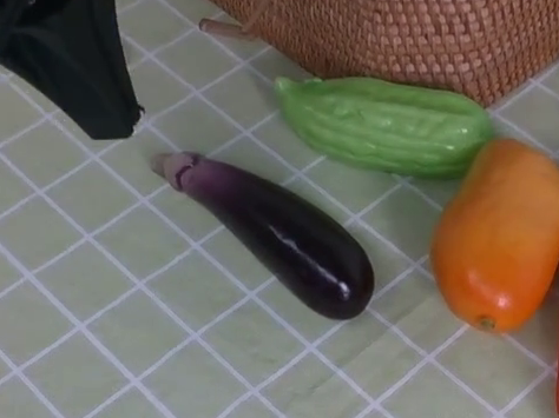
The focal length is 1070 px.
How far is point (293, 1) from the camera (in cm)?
63.9
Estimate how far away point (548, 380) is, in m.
0.545
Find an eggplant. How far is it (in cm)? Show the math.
Location: (295, 239)
Opposite edges: (247, 247), (294, 194)
Size in pixels = √((294 - 247)² + (247 - 194)²) = 71 px
True size ≈ 3.8 cm
Distance from the camera = focal length · true size / size in pixels = 1070 · 3.8 / 71 = 57.3 cm
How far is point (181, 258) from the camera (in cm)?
60.0
